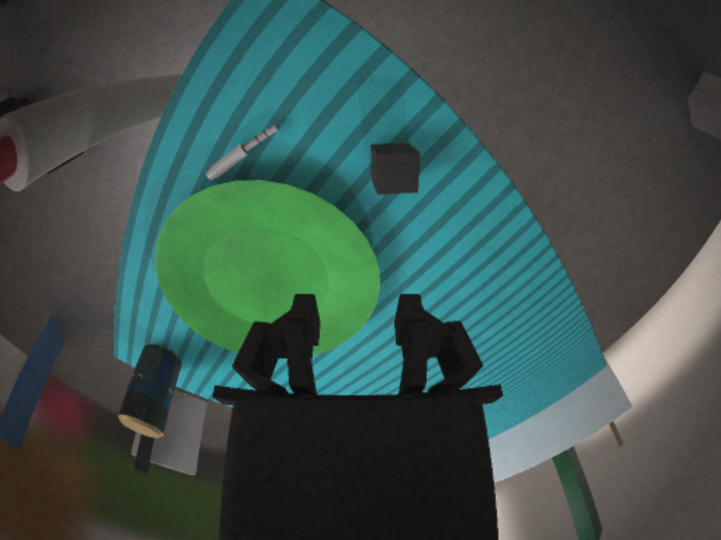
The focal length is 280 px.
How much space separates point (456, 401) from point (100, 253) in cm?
192.3

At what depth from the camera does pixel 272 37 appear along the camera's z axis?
0.137m

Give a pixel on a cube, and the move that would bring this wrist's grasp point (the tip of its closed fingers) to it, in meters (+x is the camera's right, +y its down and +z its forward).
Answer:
[395,168], offset (0.025, -0.088, 0.045)

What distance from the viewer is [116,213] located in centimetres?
104.7

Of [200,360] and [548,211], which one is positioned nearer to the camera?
[200,360]

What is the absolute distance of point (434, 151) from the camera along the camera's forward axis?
0.203 metres

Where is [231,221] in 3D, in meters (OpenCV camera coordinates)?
(-0.107, -0.040, 0.214)

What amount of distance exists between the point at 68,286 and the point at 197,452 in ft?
5.867

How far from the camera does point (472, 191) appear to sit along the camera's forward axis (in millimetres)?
229

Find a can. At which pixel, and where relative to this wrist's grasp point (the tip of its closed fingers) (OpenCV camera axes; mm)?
(151, 391), offset (-262, 134, 127)

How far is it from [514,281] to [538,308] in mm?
93

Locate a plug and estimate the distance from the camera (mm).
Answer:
[240,152], 178 mm

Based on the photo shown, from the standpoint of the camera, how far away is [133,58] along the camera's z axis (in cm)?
63.6

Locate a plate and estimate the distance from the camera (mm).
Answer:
(264, 260), 247 mm

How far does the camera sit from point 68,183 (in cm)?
86.8

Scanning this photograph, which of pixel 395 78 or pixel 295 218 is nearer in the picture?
pixel 395 78

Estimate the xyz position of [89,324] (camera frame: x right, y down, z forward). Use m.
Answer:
(-2.226, 0.445, 1.512)

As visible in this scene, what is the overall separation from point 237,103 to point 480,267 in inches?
10.91

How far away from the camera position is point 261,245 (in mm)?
236

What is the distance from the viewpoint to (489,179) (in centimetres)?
22.2
